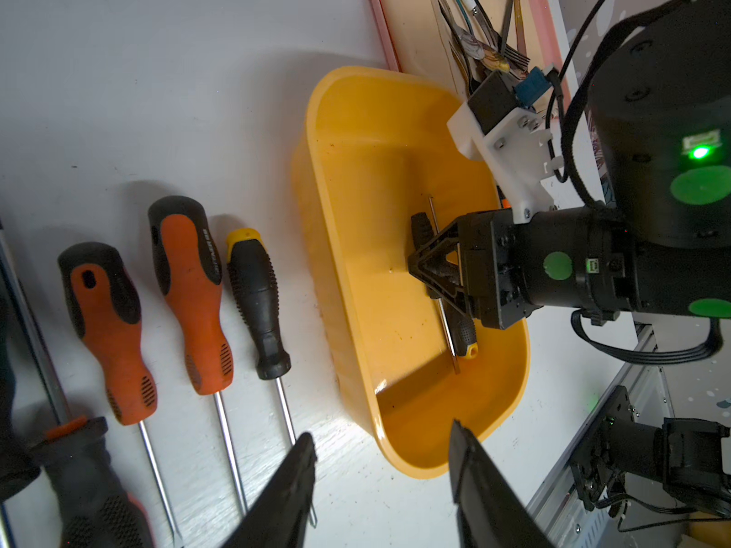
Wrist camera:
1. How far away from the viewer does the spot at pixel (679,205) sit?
3.7 inches.
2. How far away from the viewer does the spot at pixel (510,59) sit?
15.2 inches.
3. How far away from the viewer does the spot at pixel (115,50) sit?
7.0 inches.
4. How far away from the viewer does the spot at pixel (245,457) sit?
7.6 inches.
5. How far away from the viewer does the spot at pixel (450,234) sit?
8.1 inches.
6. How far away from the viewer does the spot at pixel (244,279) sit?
7.1 inches.
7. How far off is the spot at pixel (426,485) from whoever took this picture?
That's 10.3 inches.
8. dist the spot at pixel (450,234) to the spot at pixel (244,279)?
Around 5.2 inches, point to point.
